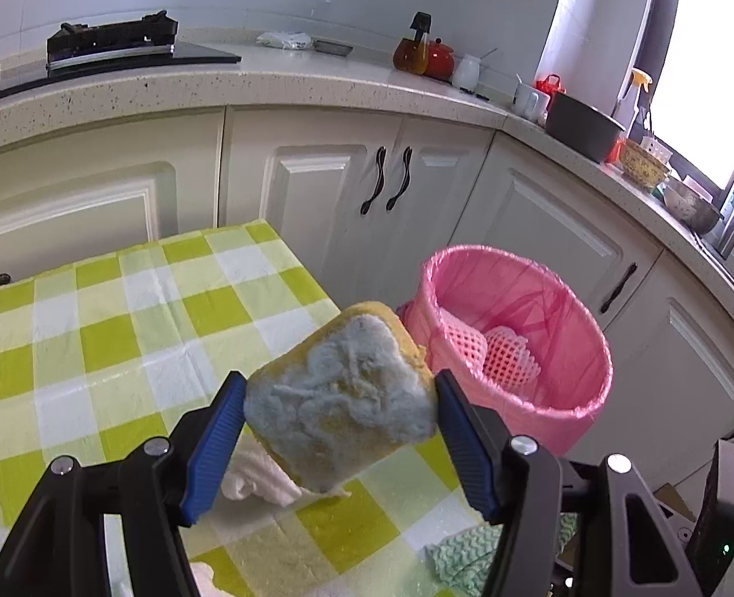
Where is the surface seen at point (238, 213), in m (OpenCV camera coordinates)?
(-0.178, -0.117, 0.453)

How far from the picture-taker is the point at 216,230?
414 mm

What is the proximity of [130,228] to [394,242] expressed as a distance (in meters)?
0.533

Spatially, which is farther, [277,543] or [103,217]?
[103,217]

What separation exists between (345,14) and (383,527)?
120.1cm

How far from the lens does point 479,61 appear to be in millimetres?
789

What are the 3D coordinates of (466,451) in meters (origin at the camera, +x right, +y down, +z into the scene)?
(0.028, 0.042, 0.087)

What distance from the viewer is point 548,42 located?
2.241 feet

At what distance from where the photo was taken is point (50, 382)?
203mm

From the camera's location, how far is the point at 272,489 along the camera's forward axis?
188 mm

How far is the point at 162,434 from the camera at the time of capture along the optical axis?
0.218 metres

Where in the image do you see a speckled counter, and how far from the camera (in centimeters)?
(229,87), 29.7 centimeters

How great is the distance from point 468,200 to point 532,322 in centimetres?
47.0

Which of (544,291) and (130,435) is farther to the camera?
(544,291)

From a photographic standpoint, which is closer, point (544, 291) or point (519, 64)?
point (544, 291)

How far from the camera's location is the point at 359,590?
0.583 ft

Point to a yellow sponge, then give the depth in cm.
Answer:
[343, 400], 10.6 cm

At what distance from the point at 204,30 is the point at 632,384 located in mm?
1306

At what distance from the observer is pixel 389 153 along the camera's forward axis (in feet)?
1.835
